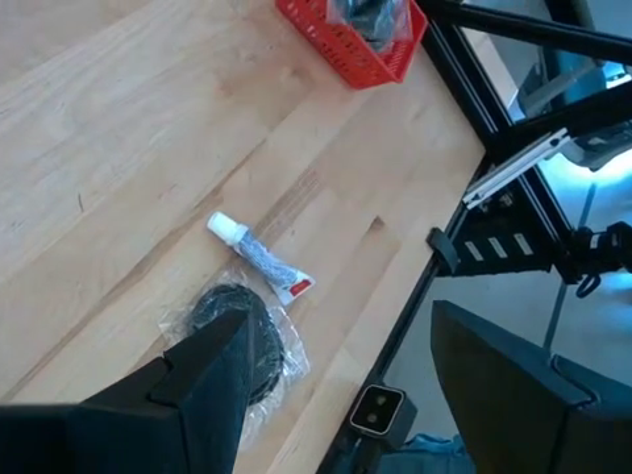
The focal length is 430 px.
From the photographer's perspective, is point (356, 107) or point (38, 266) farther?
point (356, 107)

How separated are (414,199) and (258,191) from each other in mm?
212

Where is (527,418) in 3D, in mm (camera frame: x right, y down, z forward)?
(33, 29, 68)

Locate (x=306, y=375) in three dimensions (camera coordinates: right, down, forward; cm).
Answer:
(-0.9, 12.3, 37.5)

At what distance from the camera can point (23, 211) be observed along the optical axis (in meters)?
0.261

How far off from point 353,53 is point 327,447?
0.373 metres

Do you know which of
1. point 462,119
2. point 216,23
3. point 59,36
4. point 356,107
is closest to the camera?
point 59,36

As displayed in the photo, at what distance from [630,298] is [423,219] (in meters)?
3.799

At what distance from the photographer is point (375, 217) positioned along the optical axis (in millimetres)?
461

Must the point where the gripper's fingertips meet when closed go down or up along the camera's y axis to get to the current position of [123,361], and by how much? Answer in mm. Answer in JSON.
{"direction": "down", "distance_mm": 65}

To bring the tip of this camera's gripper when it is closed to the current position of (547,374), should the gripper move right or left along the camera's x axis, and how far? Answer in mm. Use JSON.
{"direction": "right", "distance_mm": 30}

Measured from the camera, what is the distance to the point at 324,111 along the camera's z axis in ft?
1.439

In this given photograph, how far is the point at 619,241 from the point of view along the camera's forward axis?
645 mm

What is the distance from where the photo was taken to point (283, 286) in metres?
0.353

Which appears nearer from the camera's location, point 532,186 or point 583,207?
point 532,186

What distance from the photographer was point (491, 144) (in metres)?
0.621

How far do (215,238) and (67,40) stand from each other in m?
0.176

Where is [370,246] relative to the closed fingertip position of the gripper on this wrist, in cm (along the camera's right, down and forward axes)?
(5.1, -1.0, 34.0)

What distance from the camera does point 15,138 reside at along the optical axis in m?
0.265

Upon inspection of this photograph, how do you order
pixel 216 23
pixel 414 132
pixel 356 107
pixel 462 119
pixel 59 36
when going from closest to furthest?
1. pixel 59 36
2. pixel 216 23
3. pixel 356 107
4. pixel 414 132
5. pixel 462 119

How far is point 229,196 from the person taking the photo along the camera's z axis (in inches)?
13.98

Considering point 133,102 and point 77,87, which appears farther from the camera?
point 133,102

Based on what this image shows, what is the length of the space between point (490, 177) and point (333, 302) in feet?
1.013

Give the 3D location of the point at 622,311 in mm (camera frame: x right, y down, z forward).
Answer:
(2333, 568, 3299)

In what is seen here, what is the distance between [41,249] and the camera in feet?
0.868

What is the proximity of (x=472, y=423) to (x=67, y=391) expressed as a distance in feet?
0.871

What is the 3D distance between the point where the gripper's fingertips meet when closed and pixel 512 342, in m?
0.042
